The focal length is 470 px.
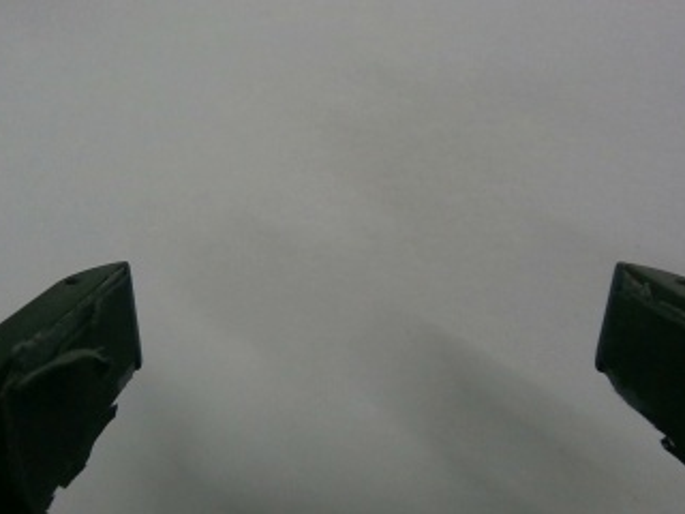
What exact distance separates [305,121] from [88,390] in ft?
0.44

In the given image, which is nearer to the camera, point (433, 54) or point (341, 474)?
point (341, 474)

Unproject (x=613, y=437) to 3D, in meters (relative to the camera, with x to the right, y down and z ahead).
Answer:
(0.074, 0.050, 0.130)

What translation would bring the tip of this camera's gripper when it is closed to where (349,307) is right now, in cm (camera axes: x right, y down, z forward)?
(-0.2, 1.0, 3.8)

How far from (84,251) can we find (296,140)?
0.09m

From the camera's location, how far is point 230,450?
0.457ft

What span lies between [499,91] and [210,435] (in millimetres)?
155

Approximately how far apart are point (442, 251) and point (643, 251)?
0.06 metres

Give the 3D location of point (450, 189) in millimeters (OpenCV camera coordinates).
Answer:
(37, -23, 161)

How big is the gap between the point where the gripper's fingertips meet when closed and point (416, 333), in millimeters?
41

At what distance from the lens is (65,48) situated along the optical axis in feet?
0.68

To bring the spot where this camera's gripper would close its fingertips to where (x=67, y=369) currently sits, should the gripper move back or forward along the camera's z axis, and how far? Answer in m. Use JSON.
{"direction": "back", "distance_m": 0.050}

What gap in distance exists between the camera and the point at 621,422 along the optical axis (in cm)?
13.1

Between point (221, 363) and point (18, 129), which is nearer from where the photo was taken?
point (221, 363)

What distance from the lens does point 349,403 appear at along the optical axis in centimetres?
14.0

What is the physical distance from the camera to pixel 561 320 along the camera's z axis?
142mm

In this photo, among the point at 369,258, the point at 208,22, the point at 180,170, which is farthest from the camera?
the point at 208,22

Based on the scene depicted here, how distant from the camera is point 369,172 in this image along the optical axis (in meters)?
0.17

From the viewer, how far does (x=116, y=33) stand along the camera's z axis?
8.21 inches

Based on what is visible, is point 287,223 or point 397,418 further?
point 287,223

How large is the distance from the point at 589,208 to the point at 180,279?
13.9 centimetres

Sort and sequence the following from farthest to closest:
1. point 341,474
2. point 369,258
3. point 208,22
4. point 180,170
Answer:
point 208,22 → point 180,170 → point 369,258 → point 341,474

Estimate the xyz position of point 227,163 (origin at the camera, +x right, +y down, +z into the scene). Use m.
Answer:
(-0.044, -0.035, 0.175)

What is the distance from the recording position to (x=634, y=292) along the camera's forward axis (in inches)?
3.22

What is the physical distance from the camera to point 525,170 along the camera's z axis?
161 mm

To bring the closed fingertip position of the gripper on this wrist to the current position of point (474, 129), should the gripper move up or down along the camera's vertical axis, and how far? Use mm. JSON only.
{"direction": "up", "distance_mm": 52}
